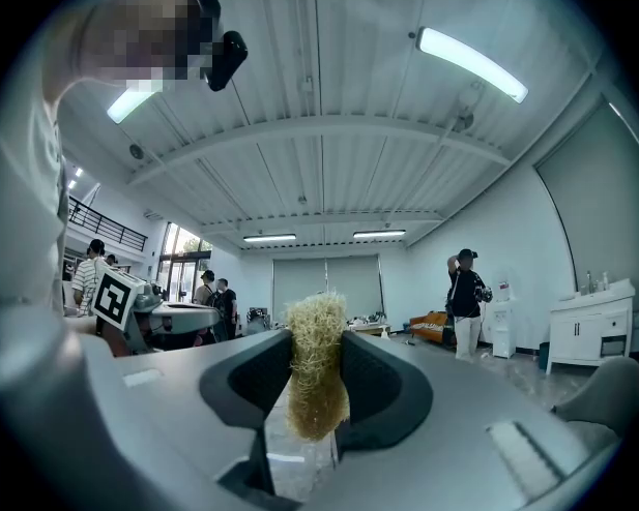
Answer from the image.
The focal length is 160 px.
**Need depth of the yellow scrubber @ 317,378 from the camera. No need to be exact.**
about 0.1 m

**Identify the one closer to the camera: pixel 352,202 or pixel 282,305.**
pixel 352,202

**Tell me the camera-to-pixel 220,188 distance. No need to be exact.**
about 2.0 m

